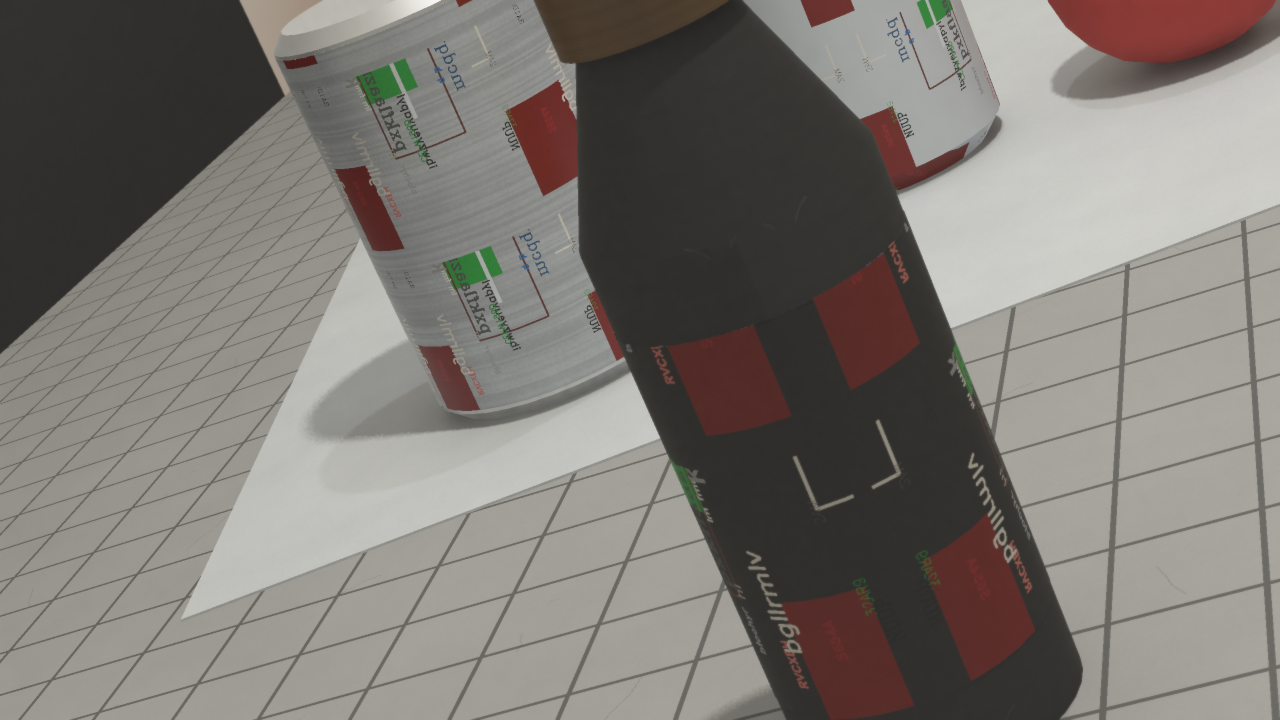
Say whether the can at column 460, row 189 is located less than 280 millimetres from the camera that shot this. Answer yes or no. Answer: no
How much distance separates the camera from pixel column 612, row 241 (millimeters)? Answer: 353 millimetres
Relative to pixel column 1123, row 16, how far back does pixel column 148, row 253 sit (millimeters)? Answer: 373 millimetres
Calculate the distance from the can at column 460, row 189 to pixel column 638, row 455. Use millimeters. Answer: 84 millimetres
